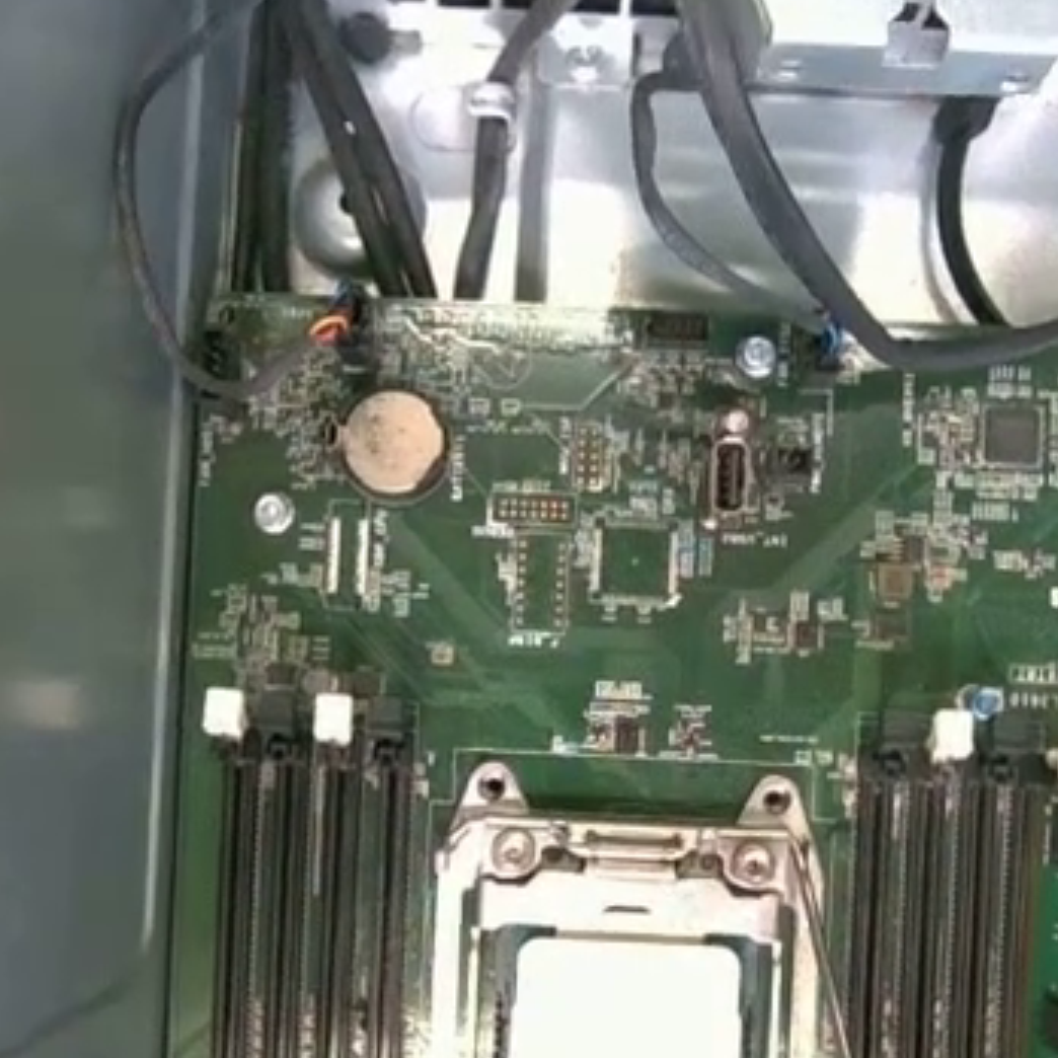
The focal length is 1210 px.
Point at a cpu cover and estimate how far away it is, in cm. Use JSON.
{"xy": [612, 852], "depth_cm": 23.2}
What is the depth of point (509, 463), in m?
0.24
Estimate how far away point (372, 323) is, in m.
0.24
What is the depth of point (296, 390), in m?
0.24
